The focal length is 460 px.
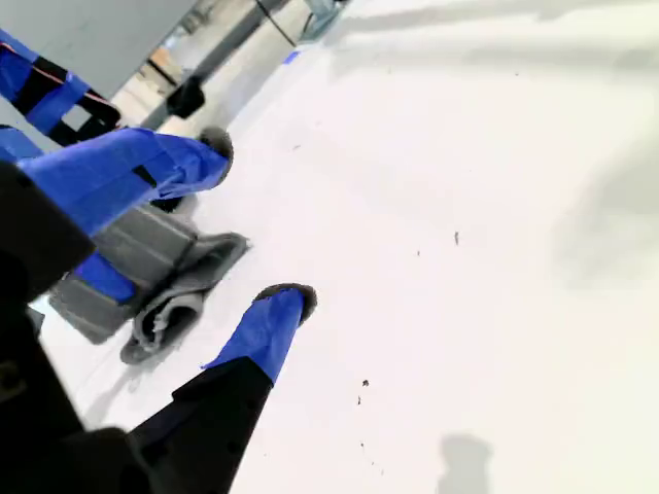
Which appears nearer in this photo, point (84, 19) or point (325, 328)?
point (325, 328)

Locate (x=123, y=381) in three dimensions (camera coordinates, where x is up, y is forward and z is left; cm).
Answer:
(-12.5, 43.5, 19.6)

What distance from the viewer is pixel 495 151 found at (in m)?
0.28

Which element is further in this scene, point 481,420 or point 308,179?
point 308,179

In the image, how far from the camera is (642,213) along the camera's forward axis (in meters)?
0.20

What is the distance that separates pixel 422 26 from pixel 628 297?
0.39 m

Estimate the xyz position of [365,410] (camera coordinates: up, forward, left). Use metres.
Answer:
(-0.080, 0.229, -0.015)

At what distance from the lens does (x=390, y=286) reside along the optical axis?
0.27 metres

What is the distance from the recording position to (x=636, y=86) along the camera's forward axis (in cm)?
24.2

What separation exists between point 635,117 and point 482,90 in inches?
4.79

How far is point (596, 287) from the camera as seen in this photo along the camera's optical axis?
7.55 inches

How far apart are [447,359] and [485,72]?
23.1cm

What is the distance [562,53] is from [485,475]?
10.23 inches

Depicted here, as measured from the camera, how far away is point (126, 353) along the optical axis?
0.45 meters

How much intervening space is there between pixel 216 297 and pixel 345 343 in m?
0.18

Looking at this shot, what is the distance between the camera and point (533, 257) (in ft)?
0.72

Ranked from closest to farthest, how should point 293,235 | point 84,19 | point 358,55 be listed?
1. point 293,235
2. point 358,55
3. point 84,19

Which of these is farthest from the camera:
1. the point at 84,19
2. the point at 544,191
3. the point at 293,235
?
the point at 84,19

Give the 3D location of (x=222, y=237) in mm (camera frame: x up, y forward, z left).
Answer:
(9, 445, 106)

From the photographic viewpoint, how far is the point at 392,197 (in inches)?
12.83

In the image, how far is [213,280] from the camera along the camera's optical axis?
0.43 meters

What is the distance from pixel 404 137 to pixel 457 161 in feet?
0.25

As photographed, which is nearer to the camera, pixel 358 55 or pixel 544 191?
pixel 544 191
